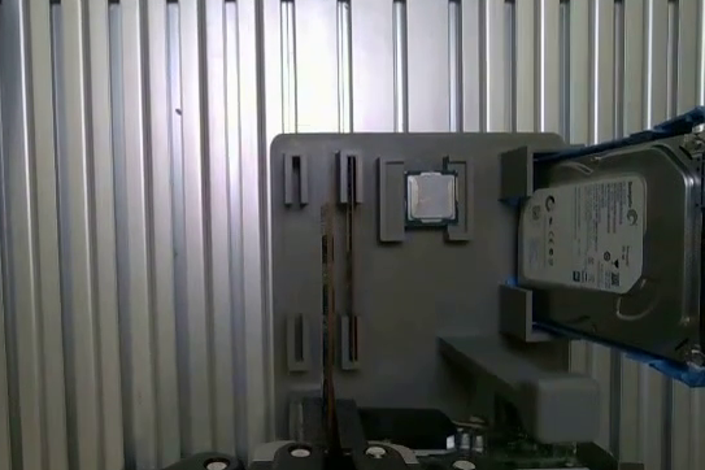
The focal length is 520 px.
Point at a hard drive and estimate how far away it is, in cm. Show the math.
Position in the image: (610, 218)
Opposite edges: (609, 342), (611, 148)
Apparent span = √((611 − 609)² + (342 − 148)²) = 194 px
True span ≈ 10.1 cm
Distance = focal length × true span ÷ apparent span = 520 × 10.1 ÷ 194 = 27.1 cm
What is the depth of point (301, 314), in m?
0.355
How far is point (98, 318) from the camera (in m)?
0.357
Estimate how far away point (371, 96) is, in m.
0.357
